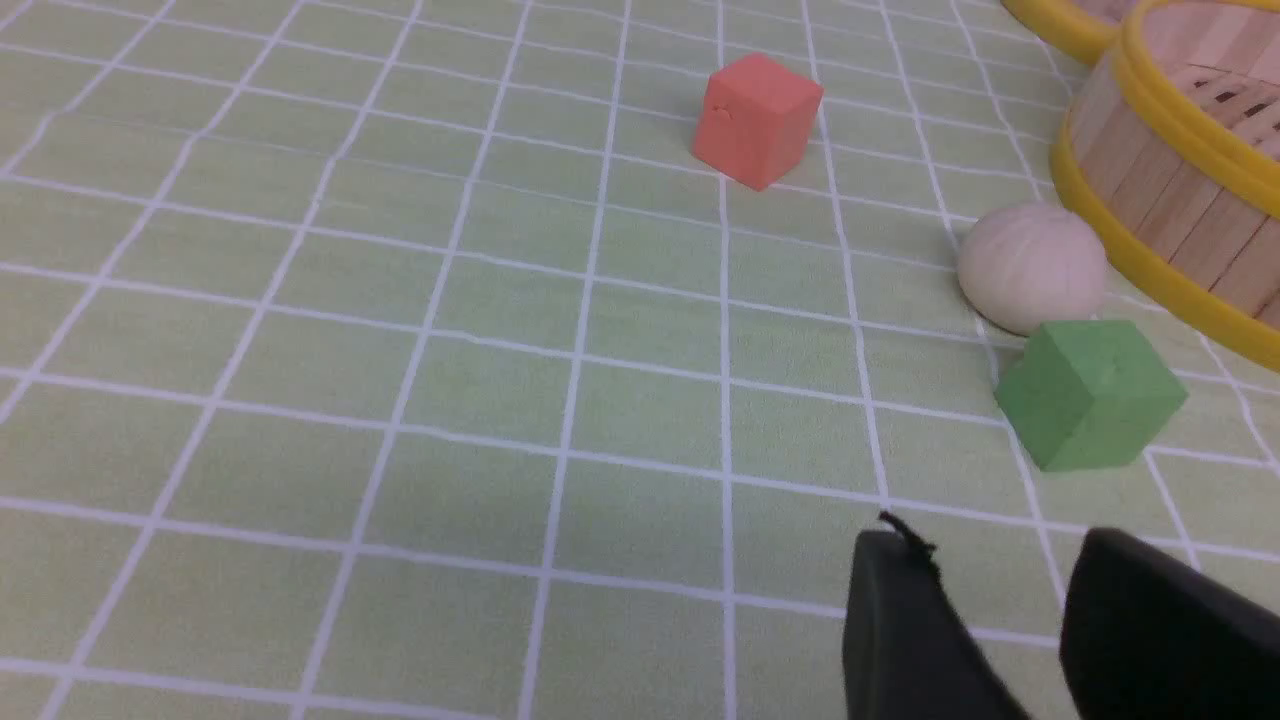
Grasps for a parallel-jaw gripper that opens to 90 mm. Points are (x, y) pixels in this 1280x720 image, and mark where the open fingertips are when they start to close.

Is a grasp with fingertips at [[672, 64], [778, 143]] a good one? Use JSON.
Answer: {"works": false, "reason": "finger_hits_object"}

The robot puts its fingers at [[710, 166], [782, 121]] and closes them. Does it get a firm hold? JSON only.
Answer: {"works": true}

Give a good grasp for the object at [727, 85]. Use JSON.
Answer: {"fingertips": [[668, 116], [817, 183]]}

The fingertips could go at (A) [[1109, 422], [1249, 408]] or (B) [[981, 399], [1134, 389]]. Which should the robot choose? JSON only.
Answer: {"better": "B", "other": "finger_hits_object"}

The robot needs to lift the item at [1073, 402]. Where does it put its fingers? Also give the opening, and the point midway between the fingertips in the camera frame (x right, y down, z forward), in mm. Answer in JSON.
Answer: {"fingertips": [[1013, 336], [1130, 503]], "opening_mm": 72, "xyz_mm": [137, 14, 294]}

